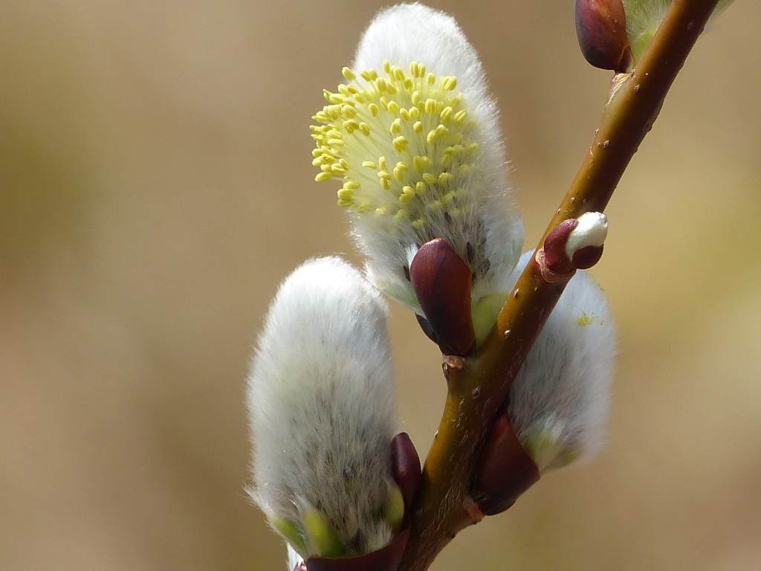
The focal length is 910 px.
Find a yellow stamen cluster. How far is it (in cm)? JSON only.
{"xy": [398, 145], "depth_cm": 7.2}
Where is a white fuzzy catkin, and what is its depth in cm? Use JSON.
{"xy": [324, 408], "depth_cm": 7.3}
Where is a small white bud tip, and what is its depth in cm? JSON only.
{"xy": [588, 233], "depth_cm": 6.5}
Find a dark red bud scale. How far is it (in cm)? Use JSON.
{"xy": [444, 294], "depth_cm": 6.9}
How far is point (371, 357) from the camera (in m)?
0.08
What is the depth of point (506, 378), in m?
0.07
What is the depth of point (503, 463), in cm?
7.4
